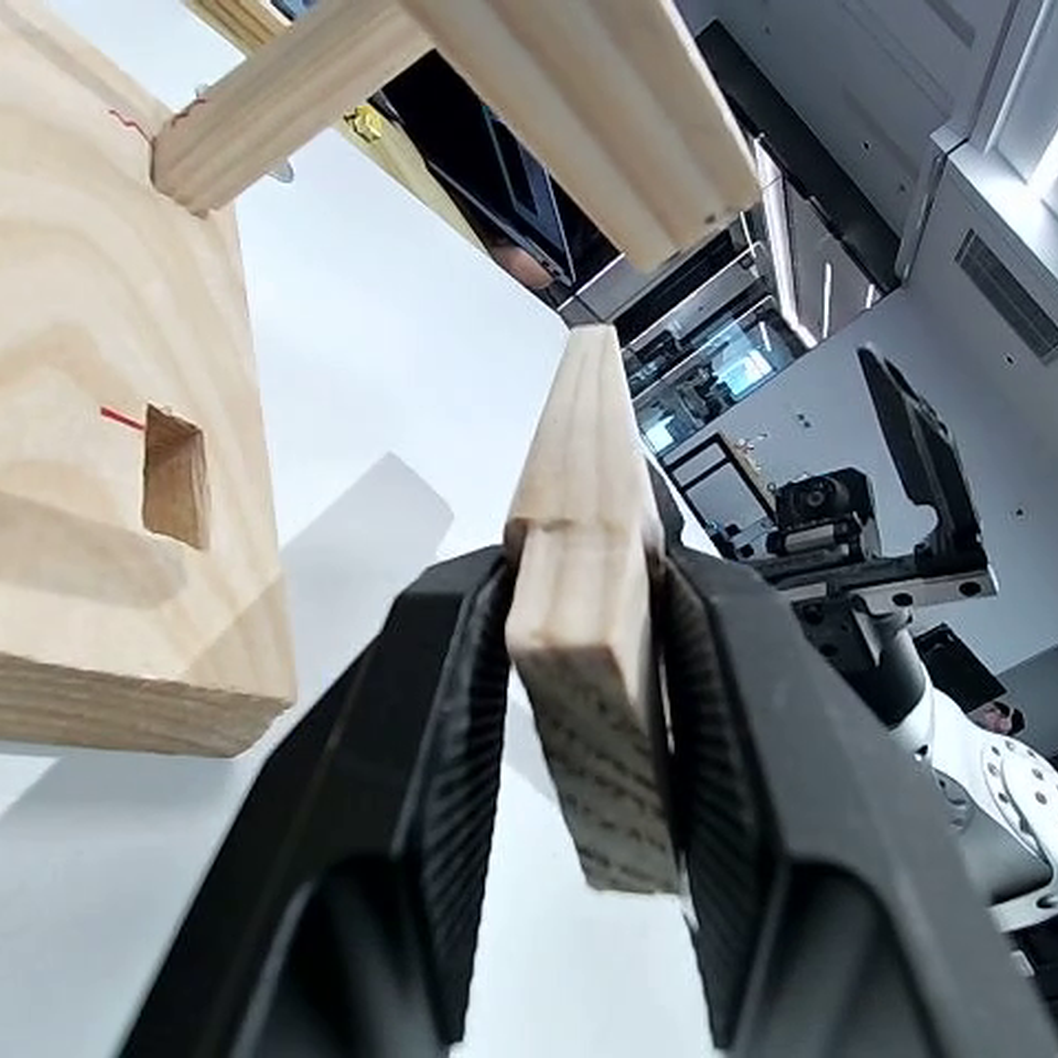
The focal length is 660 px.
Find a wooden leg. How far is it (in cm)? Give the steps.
Location: (583, 527)
Edge pixels: (511, 614), (649, 608)
Apparent size = sqrt((649 - 511)**2 + (614 - 608)**2) = 138 px
Actual size ~ 1.7 cm
Depth = focal length * actual size / apparent size = 660 * 1.7 / 138 = 8.1 cm
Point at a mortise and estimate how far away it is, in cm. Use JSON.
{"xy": [177, 468], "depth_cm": 15.3}
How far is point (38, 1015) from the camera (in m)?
0.095
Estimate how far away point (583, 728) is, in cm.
7.6
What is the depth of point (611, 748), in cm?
7.6
